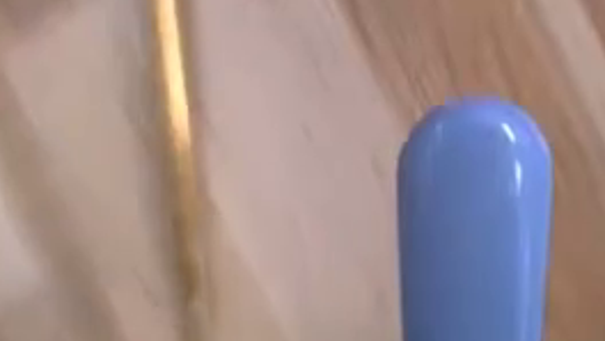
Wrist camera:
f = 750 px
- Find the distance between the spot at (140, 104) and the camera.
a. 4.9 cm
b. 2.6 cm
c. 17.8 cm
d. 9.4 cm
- c
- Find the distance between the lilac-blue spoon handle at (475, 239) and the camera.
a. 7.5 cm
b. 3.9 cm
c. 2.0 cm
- a
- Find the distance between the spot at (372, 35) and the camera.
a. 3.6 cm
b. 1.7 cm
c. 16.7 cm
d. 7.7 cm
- c
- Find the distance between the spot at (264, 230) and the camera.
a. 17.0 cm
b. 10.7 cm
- a
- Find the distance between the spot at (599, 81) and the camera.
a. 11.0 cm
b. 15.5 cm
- b
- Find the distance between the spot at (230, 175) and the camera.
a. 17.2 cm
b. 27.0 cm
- a
